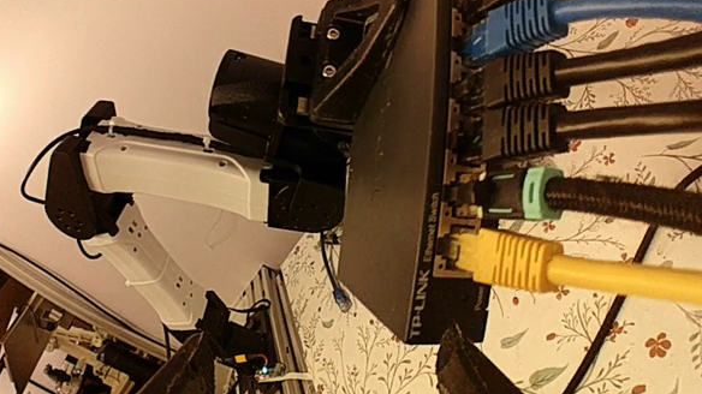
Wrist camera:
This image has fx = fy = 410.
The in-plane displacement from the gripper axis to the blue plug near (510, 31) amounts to 4.6 cm to the right and 7.3 cm up.
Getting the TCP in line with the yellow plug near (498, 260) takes 3.9 cm to the right and 2.7 cm up.
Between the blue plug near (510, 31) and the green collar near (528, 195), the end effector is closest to the green collar.
